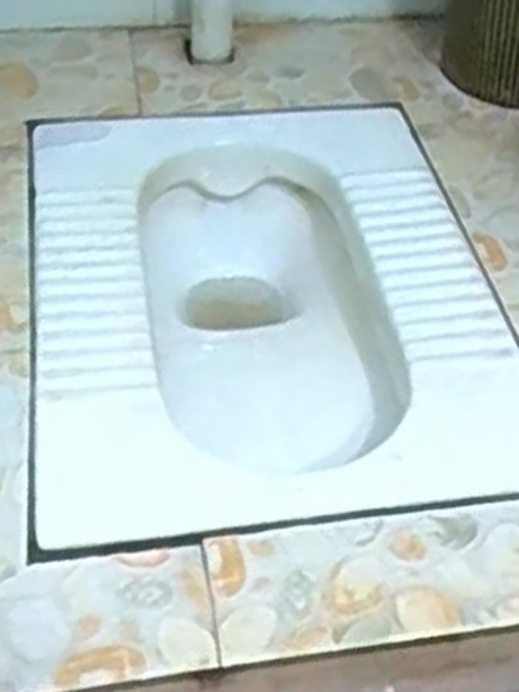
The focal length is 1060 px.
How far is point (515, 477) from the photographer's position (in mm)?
827

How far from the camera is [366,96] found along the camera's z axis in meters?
1.220

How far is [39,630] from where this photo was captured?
28.45 inches

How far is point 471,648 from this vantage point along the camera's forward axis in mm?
748

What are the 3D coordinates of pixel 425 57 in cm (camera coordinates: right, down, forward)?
(20.8, -36.0, 128.9)

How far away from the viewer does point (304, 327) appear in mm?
1105

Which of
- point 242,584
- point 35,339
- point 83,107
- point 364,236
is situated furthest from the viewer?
point 83,107

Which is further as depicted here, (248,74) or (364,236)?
(248,74)

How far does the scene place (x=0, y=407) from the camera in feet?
2.813

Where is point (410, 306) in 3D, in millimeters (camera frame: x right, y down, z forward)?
(137, -36, 965)

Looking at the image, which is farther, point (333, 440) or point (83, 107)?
point (83, 107)

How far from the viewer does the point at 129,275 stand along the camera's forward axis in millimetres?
970

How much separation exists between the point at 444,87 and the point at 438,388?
1.647 ft

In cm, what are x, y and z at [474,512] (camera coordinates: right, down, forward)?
(15.9, 12.1, 80.3)

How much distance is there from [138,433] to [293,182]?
410mm

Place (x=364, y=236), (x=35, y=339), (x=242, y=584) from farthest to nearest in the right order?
(x=364, y=236)
(x=35, y=339)
(x=242, y=584)

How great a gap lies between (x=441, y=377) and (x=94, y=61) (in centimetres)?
60.2

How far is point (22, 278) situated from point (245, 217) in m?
0.317

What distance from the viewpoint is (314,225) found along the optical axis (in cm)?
119.2

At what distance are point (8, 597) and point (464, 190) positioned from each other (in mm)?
611

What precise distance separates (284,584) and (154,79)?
2.187 ft

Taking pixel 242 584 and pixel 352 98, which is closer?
pixel 242 584

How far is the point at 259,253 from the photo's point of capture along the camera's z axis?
1206 millimetres
